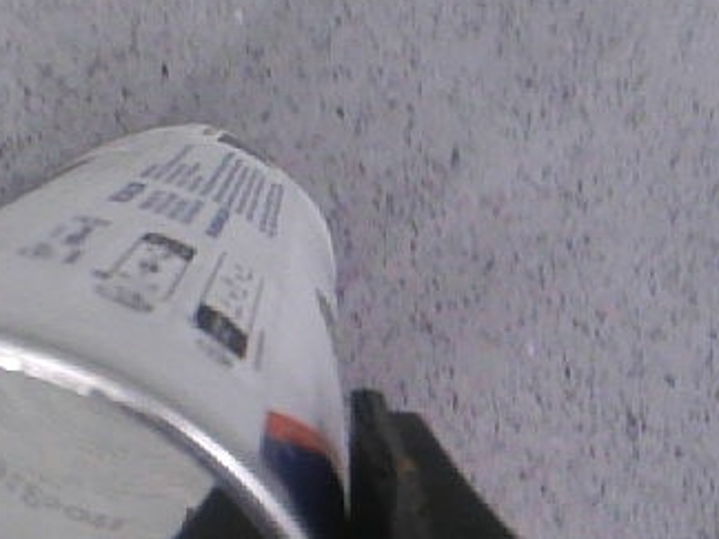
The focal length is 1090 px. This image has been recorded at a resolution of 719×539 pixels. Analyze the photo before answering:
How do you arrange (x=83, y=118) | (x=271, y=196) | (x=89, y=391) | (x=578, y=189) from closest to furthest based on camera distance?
(x=89, y=391) → (x=271, y=196) → (x=83, y=118) → (x=578, y=189)

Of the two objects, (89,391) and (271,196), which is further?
(271,196)

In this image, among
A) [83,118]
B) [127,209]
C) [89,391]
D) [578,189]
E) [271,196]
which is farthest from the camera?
[578,189]

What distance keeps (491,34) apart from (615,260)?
3.10 inches

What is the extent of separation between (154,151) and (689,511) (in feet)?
0.62

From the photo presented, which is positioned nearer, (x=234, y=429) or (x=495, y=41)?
(x=234, y=429)

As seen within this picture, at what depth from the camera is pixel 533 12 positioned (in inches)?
13.33

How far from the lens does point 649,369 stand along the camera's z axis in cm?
32.4

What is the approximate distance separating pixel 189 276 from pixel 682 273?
233mm

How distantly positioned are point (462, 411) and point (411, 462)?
0.20 meters

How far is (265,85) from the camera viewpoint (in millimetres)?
318

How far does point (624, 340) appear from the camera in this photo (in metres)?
0.32

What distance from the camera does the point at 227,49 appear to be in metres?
0.32

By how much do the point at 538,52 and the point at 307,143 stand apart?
0.08 m

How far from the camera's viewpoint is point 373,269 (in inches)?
12.35

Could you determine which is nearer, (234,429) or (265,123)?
(234,429)

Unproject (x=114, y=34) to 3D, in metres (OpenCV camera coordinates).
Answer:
(-0.071, -0.068, 0.313)

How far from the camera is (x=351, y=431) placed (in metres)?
0.12

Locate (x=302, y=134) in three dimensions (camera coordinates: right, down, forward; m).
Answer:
(-0.017, -0.040, 0.317)

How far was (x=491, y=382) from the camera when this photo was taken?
31.4 centimetres

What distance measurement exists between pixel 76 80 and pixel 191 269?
0.19 m

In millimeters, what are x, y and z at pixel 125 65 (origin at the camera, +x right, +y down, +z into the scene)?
(-68, -59, 311)

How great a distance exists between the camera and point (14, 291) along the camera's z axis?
106 mm
